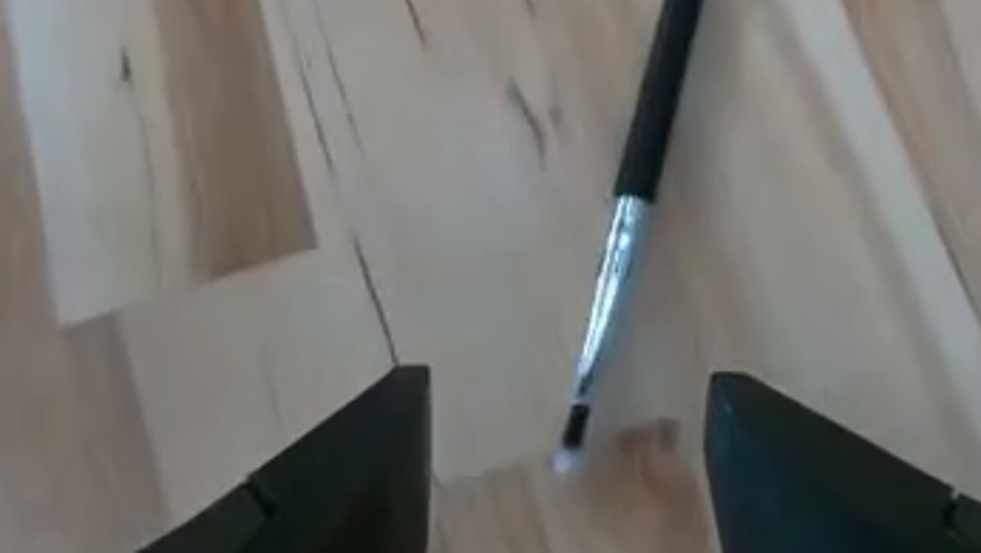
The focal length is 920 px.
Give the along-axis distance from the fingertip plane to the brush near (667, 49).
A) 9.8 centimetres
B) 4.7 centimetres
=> B) 4.7 centimetres
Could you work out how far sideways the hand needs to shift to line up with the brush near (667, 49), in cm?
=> right 1.7 centimetres
